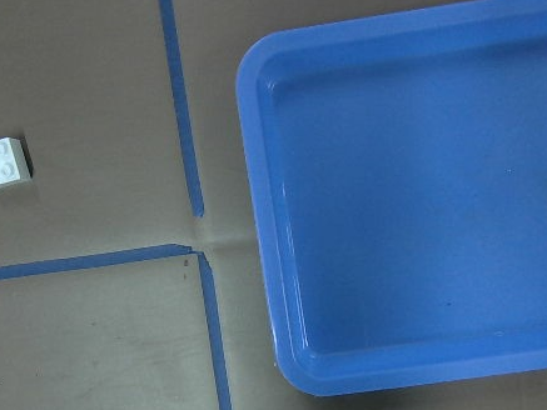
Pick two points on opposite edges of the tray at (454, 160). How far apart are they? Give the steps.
Real size ≈ 26.1 cm
Edges: (446, 6), (497, 373)
Apparent size = √((497 − 446)² + (373 − 6)²) = 371 px
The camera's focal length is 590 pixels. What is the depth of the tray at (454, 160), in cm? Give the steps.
Depth = focal length × real size / apparent size = 590 × 26.1 / 371 = 41.5 cm
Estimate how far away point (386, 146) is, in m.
0.43
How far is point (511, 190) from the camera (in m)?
0.43
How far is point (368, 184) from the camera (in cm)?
43.9
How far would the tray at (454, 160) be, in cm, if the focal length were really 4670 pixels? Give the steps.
Depth = focal length × real size / apparent size = 4670 × 26.1 / 371 = 328.5 cm
